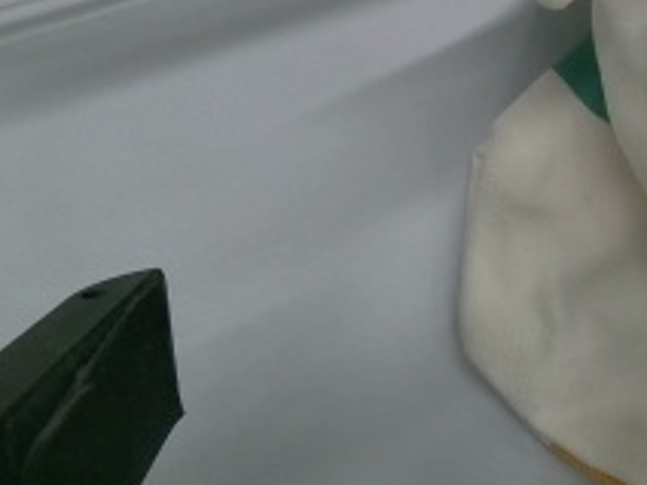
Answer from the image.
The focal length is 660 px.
Operator: How far away from the viewer does the surface at (462, 364) sit? A rough figure will do.
Robot: 0.15 meters.
Operator: How far away from the viewer does the surface at (80, 251) sit? A rough figure will do.
Robot: 0.15 meters.
Operator: How far away from the viewer does the surface at (206, 1) sit? A rough figure will do.
Robot: 0.16 meters.
Operator: How far away from the viewer does the surface at (633, 105) sit? A rough figure will do.
Robot: 0.13 meters.
Operator: How far away from the viewer does the surface at (355, 263) sit? A rough figure will do.
Robot: 0.15 meters.
Operator: How far away from the viewer does the surface at (590, 93) sit? A rough figure will do.
Robot: 0.15 meters.
Operator: what is distance of the surface at (599, 208) to the camera
A rough figure will do.
Robot: The depth is 0.15 meters.
Operator: Distance between the surface at (590, 93) and the surface at (355, 263) please
A rough figure will do.
Robot: My estimate is 0.07 meters.
